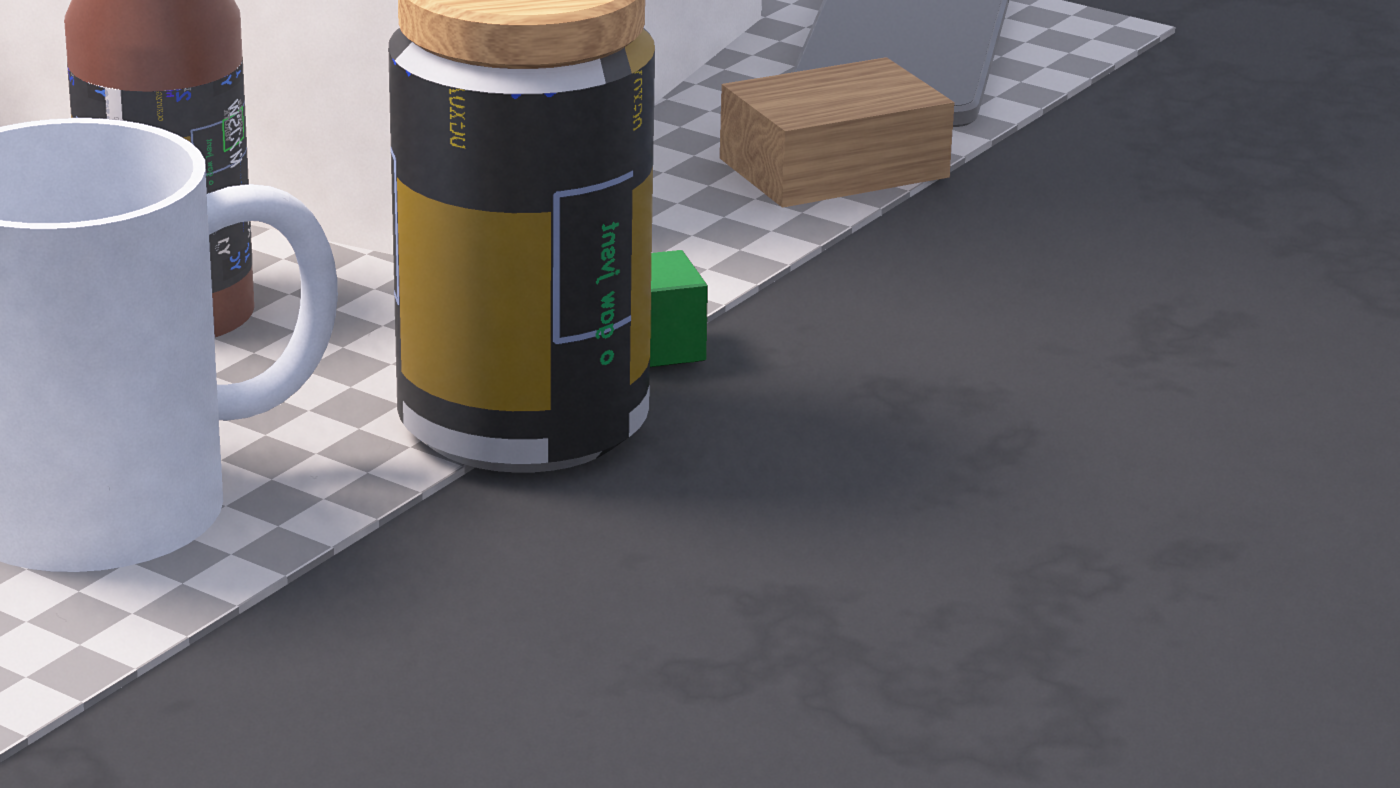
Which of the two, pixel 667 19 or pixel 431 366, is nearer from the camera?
pixel 431 366

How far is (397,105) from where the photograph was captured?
83.1 centimetres

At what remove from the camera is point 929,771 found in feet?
2.433

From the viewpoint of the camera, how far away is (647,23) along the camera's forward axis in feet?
3.593

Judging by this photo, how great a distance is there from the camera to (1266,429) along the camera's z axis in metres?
0.904

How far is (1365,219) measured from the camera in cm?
104.3

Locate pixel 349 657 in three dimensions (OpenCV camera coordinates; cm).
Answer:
(-8.9, 6.7, 78.1)

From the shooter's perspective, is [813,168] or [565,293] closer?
[565,293]

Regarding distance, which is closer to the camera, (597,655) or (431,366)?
(597,655)

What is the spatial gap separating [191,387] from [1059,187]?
36.7 centimetres

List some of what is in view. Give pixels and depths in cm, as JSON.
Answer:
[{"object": "mug", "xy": [125, 340], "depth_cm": 78.7}, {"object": "jar", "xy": [522, 227], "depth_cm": 82.5}]

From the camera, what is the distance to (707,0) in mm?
1143

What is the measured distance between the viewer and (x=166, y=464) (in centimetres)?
81.0

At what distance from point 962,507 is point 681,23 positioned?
32.4cm

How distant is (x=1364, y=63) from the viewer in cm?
117.6

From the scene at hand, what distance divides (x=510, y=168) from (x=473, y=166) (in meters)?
0.010

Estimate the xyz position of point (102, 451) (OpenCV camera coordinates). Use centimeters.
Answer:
(-15.5, 1.5, 79.7)

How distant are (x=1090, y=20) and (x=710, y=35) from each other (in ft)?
0.518
